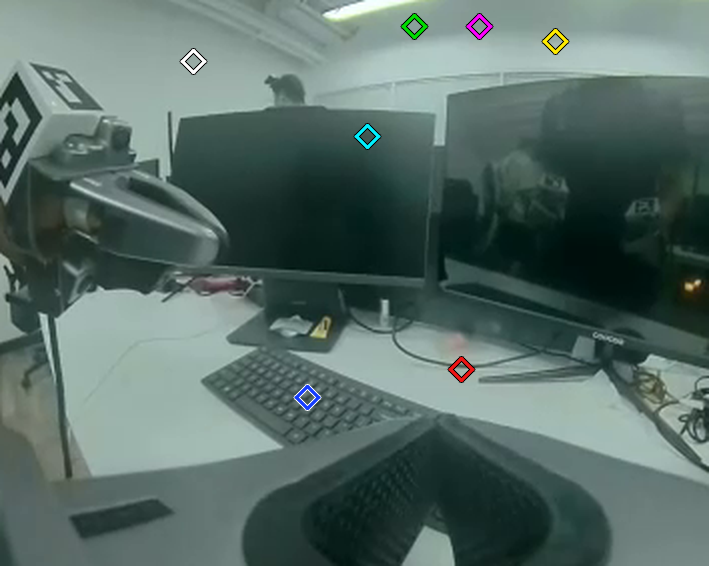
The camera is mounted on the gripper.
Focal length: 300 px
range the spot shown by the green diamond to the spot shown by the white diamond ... 7 feet
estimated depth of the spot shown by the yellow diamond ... 6 feet
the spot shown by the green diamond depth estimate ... 9 feet
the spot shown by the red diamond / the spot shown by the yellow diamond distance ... 11 feet
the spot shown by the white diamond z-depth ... 8 feet
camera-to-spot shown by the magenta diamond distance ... 7 feet
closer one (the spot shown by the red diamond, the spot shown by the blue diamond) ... The spot shown by the blue diamond
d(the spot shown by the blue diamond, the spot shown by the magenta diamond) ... 11 feet
